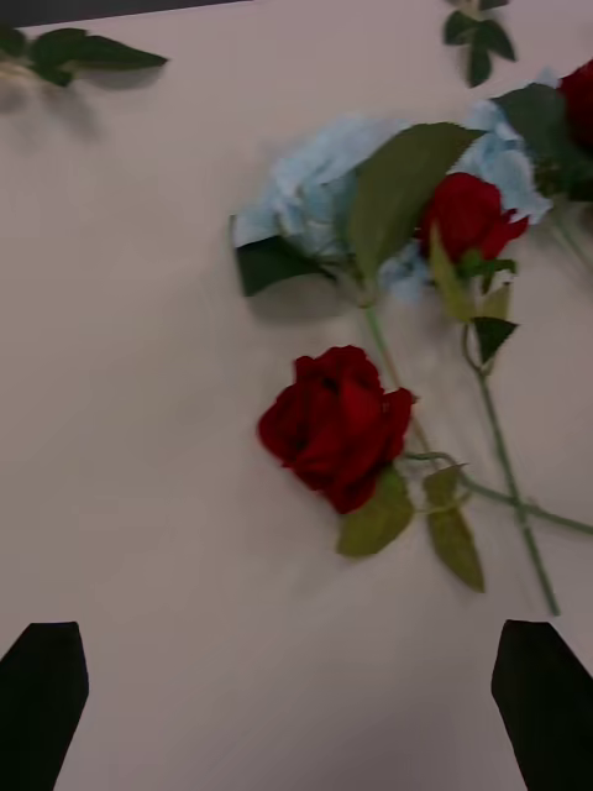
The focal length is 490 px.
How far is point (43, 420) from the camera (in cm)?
27.9
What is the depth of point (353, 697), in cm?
27.7
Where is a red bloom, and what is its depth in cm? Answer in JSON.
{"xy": [336, 424], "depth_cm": 25.7}
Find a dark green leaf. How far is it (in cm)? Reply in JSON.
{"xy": [389, 509], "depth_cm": 30.8}
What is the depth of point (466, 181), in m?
0.343
